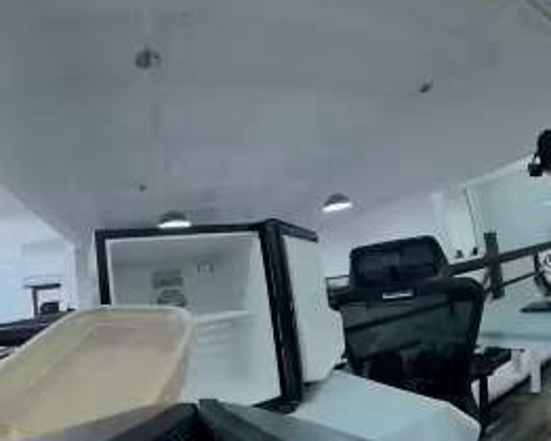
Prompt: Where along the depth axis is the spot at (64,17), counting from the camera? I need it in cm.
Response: 212.9cm

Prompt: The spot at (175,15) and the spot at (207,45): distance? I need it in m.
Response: 0.481m

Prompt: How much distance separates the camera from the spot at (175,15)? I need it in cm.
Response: 258.2cm

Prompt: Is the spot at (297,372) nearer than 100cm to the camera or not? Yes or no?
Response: Yes

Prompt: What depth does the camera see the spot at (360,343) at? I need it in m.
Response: 1.096m

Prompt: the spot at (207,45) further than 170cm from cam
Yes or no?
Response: Yes

